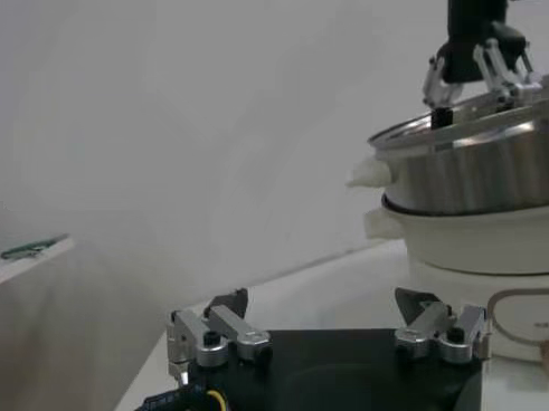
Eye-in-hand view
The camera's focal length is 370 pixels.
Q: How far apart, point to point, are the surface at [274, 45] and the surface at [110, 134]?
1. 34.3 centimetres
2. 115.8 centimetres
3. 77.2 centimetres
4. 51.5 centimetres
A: 1.
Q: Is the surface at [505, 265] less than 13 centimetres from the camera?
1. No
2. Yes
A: 1.
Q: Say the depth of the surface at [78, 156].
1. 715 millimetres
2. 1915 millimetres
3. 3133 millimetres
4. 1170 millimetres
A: 1.
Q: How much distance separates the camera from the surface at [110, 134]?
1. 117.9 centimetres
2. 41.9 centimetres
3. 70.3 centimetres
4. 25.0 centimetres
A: 3.
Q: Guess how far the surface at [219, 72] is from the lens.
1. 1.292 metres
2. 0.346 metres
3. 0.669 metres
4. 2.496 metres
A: 3.
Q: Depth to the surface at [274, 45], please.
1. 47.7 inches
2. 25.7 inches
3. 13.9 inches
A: 2.
